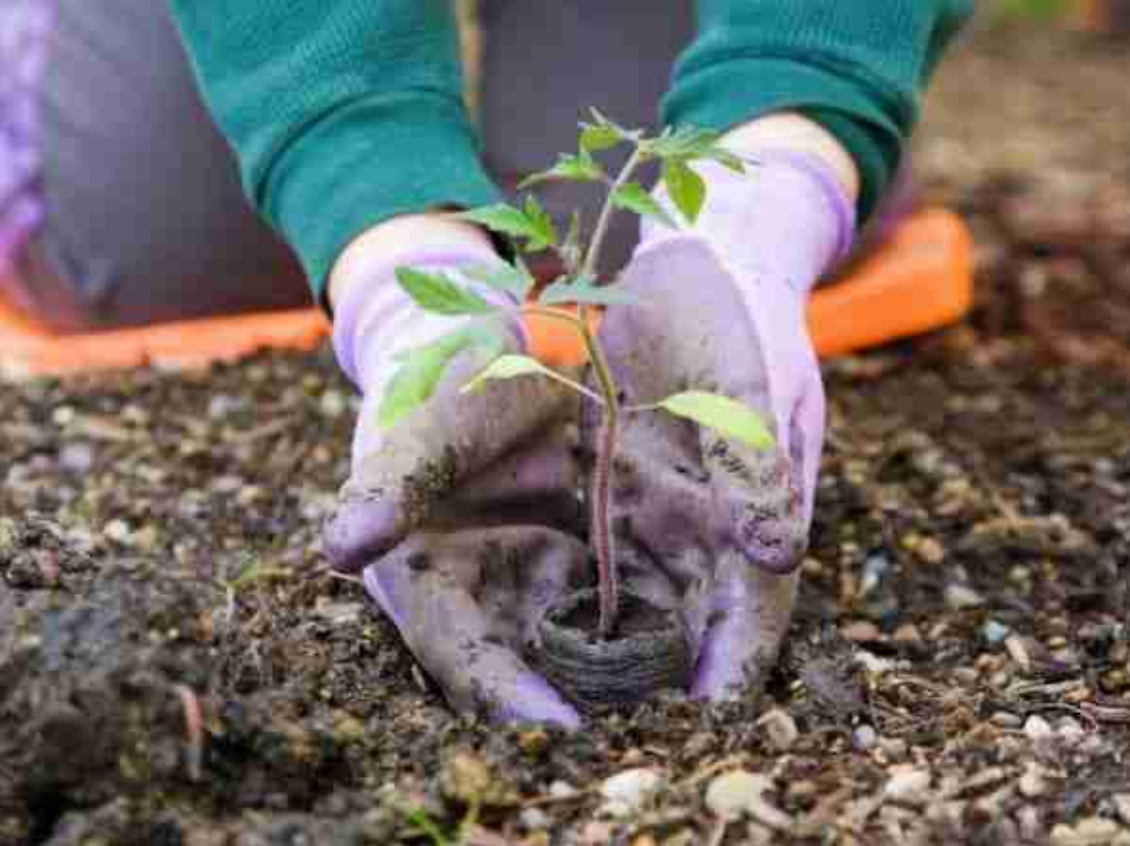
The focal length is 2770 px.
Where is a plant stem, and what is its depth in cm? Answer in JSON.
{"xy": [606, 425], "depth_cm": 90.7}
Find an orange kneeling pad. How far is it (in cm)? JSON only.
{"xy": [837, 317], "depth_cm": 143.5}
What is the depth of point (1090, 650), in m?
1.05
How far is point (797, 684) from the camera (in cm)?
97.2
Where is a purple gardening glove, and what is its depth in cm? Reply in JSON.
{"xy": [753, 357], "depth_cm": 97.2}
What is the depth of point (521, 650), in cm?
98.3
